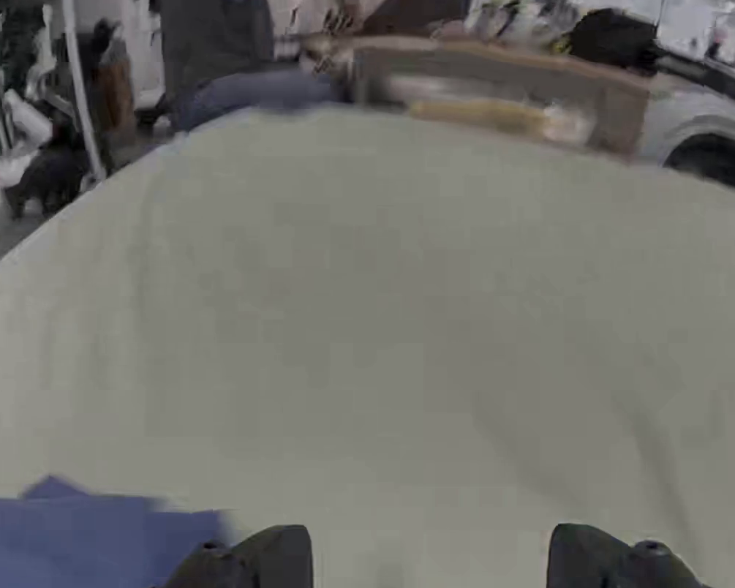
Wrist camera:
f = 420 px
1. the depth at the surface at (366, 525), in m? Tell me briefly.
Roughly 0.198 m.
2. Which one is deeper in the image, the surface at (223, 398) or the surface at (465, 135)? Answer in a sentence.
I'd go with the surface at (465, 135).
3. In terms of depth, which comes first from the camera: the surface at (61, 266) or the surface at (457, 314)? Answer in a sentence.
The surface at (457, 314) is closer.
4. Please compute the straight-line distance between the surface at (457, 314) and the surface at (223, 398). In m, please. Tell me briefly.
Around 0.192 m.
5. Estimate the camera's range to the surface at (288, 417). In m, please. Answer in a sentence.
It's about 0.255 m away.
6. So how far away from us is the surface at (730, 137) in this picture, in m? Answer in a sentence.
That's 0.894 m.
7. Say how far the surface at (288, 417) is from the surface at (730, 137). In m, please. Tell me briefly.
Looks like 1.432 m.
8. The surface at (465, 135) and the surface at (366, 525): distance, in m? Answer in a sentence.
That's roughly 0.786 m.
